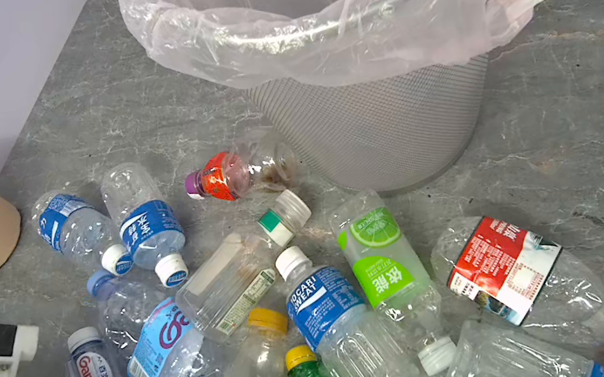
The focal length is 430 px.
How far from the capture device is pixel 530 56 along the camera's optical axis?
18.55 inches

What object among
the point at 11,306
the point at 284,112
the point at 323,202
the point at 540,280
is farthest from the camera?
the point at 11,306

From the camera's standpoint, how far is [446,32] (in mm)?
223

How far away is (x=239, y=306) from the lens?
1.459 ft

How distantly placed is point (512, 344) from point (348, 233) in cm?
15.9

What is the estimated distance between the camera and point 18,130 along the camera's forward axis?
2.481 ft

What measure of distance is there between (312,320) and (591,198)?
0.922 ft

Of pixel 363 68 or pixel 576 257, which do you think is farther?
pixel 576 257

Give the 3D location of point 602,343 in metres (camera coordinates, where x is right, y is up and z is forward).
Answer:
(0.235, -0.114, 0.339)

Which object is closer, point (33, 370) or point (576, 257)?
point (576, 257)

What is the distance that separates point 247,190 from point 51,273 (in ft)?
1.041

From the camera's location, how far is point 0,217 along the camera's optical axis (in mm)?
617

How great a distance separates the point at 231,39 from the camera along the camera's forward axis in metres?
0.230

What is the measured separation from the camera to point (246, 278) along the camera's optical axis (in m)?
0.441

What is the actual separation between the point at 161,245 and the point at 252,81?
295 mm

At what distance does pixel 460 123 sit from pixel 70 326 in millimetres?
521

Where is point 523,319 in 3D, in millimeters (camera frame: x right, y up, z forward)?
(179, -99, 349)

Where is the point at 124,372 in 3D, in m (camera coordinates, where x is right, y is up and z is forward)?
(-0.208, -0.201, 0.507)

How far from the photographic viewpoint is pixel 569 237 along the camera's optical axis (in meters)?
0.396

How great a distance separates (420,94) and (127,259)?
389 millimetres

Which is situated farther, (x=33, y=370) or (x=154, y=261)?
(x=33, y=370)

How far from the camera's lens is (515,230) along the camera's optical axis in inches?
14.84

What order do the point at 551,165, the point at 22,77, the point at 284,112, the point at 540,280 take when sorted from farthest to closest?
1. the point at 22,77
2. the point at 551,165
3. the point at 540,280
4. the point at 284,112
